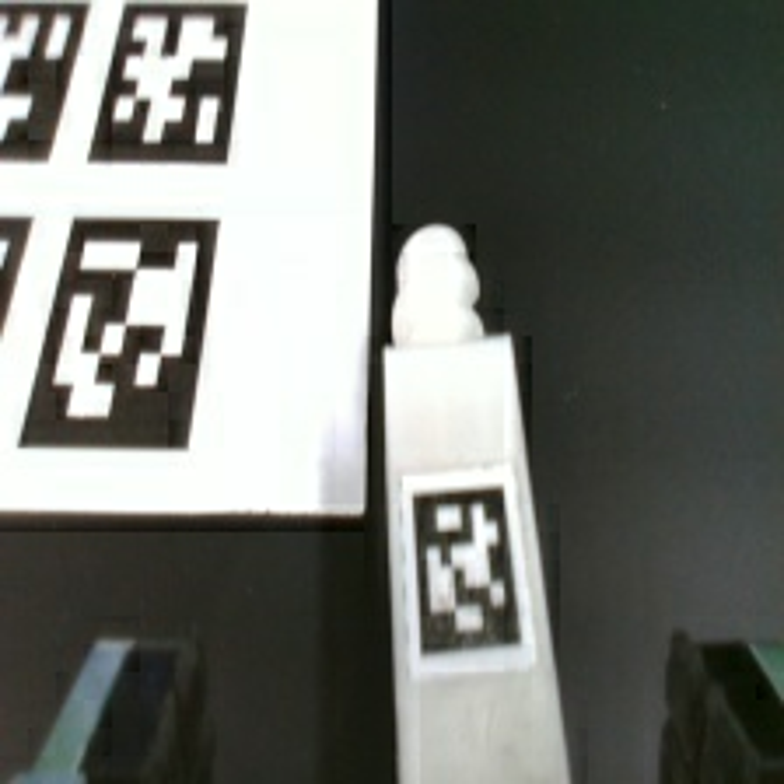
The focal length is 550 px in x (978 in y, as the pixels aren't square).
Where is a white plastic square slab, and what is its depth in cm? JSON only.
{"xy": [187, 330], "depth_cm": 16.4}
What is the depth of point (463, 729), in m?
0.100
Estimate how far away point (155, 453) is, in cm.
15.1
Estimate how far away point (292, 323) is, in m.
0.165
